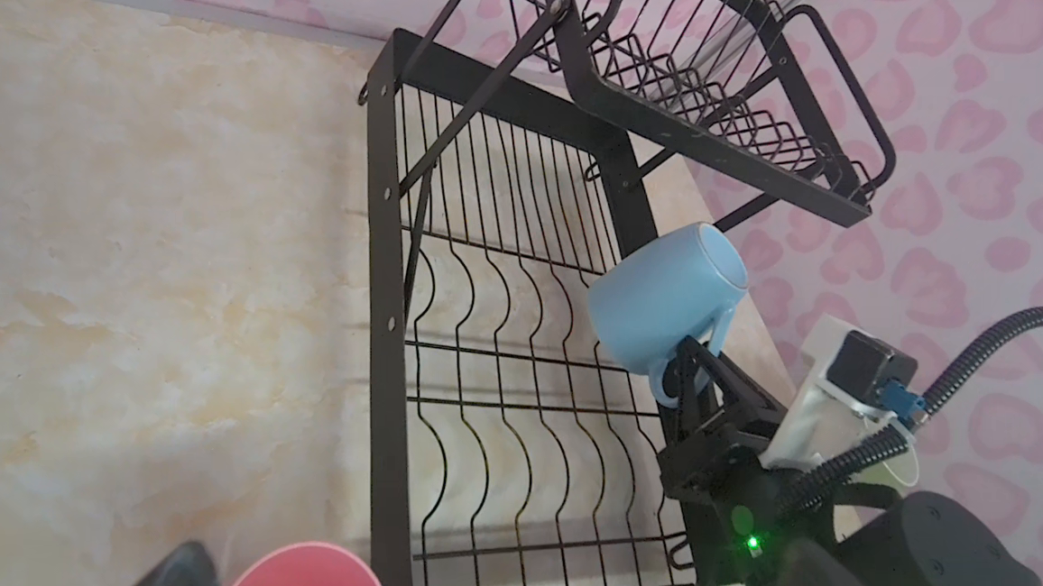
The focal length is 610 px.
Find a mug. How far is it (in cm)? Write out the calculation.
Pixel: (651, 301)
Endpoints: (616, 364), (727, 240)
Span in pixels = √((727 − 616)² + (364 − 240)²) = 166 px
Physical span ≈ 12.0 cm
Depth = focal length × physical span ÷ span in pixels = 610 × 12.0 ÷ 166 = 44.1 cm
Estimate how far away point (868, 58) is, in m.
0.728
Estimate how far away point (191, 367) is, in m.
0.361
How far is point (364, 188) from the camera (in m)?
0.498
